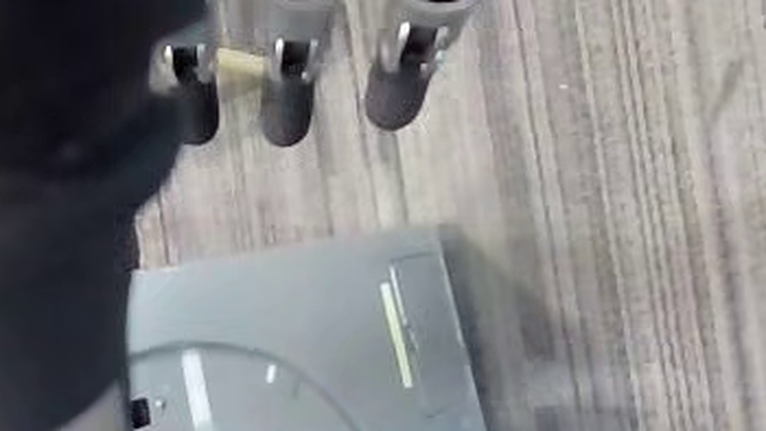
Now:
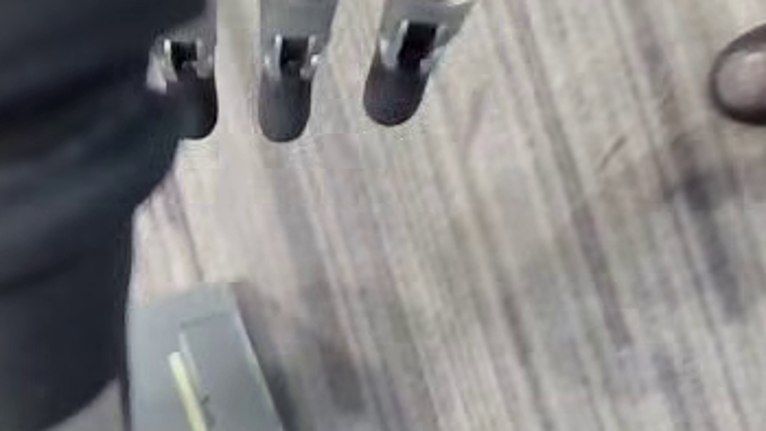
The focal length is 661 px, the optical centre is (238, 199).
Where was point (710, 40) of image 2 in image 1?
out of view
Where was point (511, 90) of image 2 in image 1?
out of view
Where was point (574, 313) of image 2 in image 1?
out of view
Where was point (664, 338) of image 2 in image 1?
out of view
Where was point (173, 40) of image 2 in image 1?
on the gripper
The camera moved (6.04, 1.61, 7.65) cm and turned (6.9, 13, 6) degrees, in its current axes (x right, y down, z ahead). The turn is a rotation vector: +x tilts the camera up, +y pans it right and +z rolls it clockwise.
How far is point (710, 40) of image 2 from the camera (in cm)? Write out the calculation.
In image 1: out of view, so can't triangulate
Estimated depth ~ 46.1 cm
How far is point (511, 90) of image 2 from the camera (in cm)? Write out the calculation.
In image 1: out of view, so can't triangulate
Estimated depth ~ 52.5 cm
